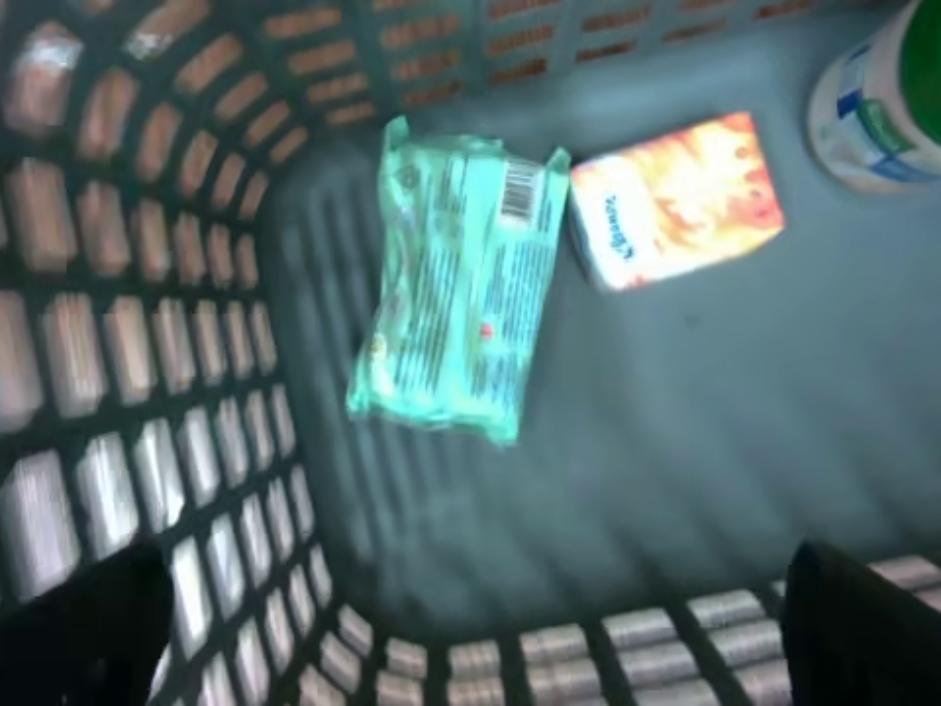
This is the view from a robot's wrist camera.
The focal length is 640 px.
Operator: Is the dark basket or the green packet near (x=459, y=275) the nearer one?
A: the dark basket
B: the green packet
Robot: A
Operator: Need depth of the orange packet near (x=677, y=197) from the camera.
A: 25.6 cm
B: 115.8 cm
C: 42.3 cm
D: 70.0 cm
Robot: A
Operator: Whats the length of the orange packet near (x=677, y=197)
A: 5.0 cm
B: 3.2 cm
C: 7.9 cm
Robot: C
Operator: Is the orange packet near (x=677, y=197) more than 8 cm in width?
A: No
B: Yes
Robot: A
